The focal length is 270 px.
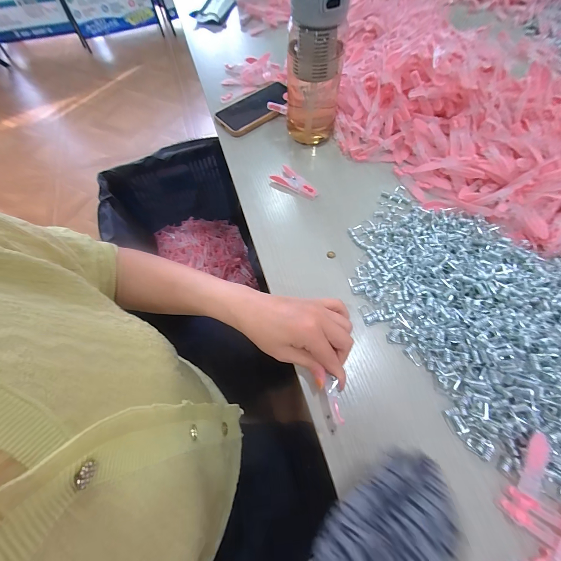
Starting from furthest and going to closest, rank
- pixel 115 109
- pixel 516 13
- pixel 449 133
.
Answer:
1. pixel 115 109
2. pixel 516 13
3. pixel 449 133

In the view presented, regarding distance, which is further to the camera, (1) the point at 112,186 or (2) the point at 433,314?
(1) the point at 112,186

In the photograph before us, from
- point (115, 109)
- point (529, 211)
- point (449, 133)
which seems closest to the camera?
point (529, 211)

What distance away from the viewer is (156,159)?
3.142 ft

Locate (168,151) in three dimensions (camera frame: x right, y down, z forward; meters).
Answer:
(-0.409, -0.470, 0.977)

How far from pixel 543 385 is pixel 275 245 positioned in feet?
1.070

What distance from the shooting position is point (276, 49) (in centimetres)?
65.2

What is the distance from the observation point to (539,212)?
354 mm

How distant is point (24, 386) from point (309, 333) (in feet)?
0.663

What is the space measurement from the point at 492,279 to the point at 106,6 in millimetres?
2881

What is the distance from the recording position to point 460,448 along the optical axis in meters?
0.264

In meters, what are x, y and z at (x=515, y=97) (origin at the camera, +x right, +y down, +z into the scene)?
(0.343, -0.267, 0.391)

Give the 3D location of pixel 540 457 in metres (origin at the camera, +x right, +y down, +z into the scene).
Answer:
(0.236, 0.161, 0.244)

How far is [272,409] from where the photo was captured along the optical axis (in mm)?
520

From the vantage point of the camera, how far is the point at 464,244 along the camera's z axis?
349mm

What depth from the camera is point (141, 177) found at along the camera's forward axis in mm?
1024

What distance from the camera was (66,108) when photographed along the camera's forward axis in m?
1.866

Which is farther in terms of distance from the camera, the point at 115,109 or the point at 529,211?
the point at 115,109

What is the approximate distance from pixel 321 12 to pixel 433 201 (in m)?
0.272

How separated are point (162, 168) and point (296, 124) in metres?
0.724

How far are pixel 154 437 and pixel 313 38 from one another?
0.482m

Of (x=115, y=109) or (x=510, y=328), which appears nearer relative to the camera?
(x=510, y=328)

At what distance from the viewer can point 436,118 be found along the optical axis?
1.373 feet
